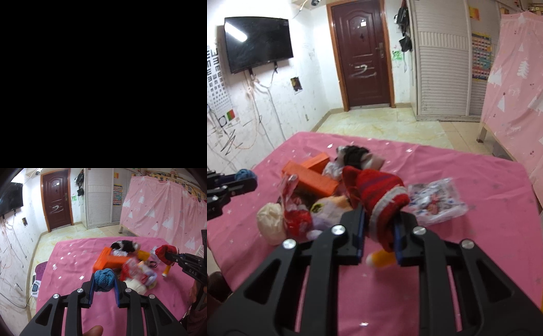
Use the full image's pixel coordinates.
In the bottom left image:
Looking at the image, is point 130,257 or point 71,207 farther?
point 71,207

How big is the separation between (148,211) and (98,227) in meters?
1.476

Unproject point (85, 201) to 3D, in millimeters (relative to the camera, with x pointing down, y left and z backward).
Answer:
(-1334, 450, -1559)

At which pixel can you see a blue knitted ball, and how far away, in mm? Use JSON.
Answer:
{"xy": [104, 280], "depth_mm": 99}

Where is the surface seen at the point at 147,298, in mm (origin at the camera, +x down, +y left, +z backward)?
(43, -44, -63)

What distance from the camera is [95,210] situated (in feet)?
6.033

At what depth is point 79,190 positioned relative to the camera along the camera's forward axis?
1351mm

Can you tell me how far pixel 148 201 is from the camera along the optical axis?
101.1 cm

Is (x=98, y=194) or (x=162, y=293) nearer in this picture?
(x=162, y=293)

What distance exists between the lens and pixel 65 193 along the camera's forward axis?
1.595 metres

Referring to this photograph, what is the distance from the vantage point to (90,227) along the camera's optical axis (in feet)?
6.884

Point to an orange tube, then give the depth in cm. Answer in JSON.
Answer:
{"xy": [166, 271], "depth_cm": 18.0}

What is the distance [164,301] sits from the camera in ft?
0.450

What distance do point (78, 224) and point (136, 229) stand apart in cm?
181.7

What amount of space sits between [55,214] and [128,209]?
2106mm

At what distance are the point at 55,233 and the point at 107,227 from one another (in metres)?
1.576

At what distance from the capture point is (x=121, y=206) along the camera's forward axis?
82.63 inches

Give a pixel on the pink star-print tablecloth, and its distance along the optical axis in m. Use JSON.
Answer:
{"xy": [67, 266], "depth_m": 0.220}

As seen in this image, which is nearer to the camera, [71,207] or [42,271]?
[42,271]

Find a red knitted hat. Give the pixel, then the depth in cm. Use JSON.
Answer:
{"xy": [163, 253], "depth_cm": 15.7}

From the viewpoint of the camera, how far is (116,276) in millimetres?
106
